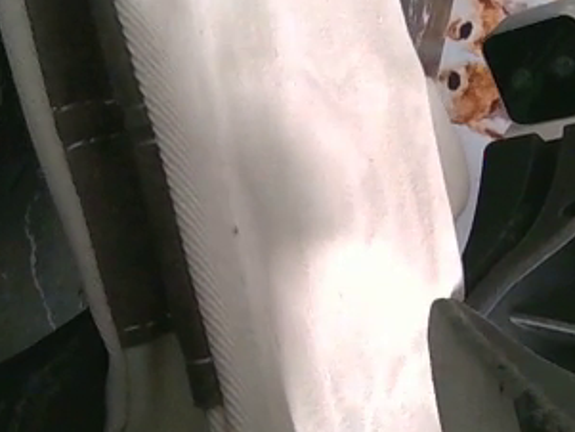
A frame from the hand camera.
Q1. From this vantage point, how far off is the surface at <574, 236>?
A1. Around 23.2cm

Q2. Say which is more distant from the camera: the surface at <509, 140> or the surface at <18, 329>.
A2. The surface at <509, 140>

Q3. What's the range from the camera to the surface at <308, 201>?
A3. Around 15.2cm

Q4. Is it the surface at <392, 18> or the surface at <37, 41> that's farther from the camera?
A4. The surface at <392, 18>

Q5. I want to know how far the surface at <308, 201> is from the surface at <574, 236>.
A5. Around 11.7cm

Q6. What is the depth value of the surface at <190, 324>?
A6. Around 10.4cm

